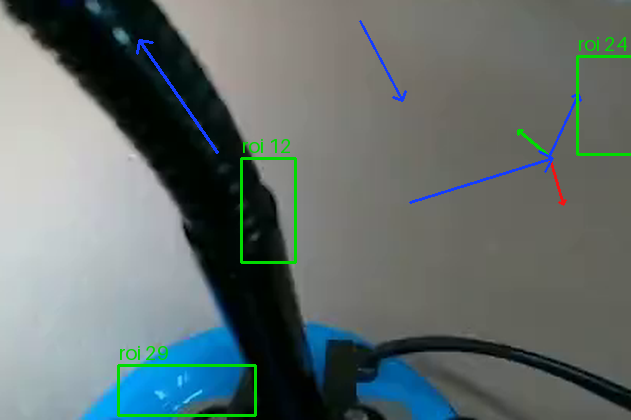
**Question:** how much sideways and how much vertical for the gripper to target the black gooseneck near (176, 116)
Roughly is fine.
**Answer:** left by 6mm, up by 70mm

